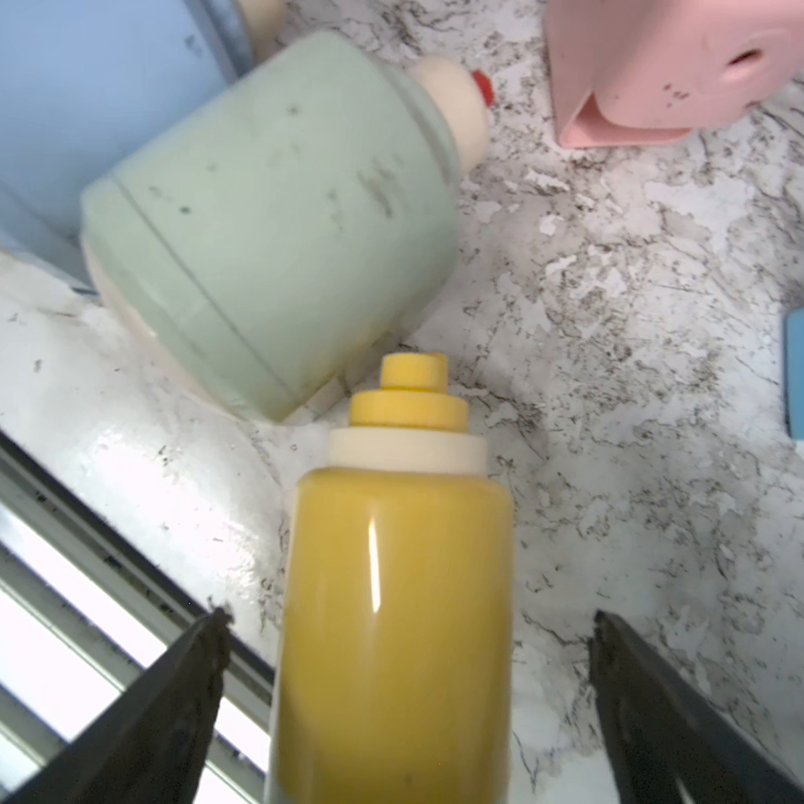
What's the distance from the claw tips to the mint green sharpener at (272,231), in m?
About 0.082 metres.

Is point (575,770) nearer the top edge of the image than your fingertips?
No.

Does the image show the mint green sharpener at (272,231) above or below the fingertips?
Above.

